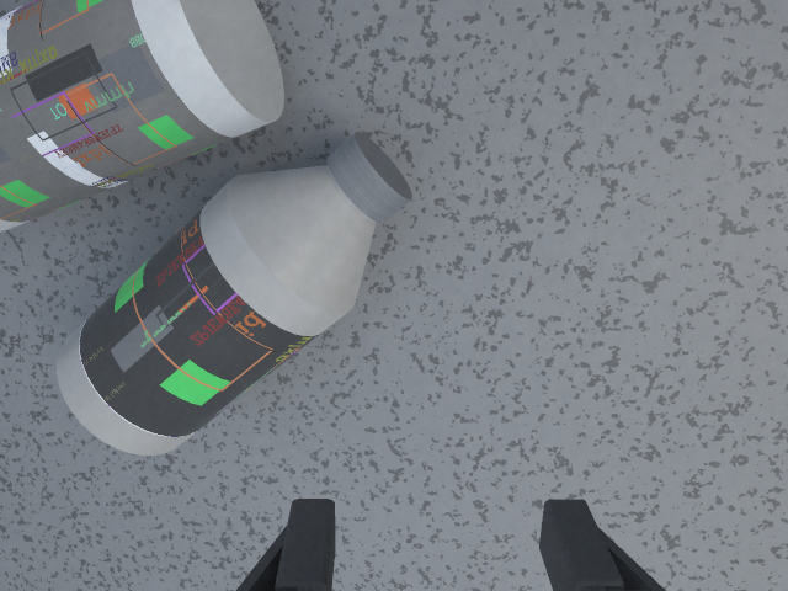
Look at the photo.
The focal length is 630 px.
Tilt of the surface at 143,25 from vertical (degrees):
87
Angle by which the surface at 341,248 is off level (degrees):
50
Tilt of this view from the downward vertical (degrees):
20
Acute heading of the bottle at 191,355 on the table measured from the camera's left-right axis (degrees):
40
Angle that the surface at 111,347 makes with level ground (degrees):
24
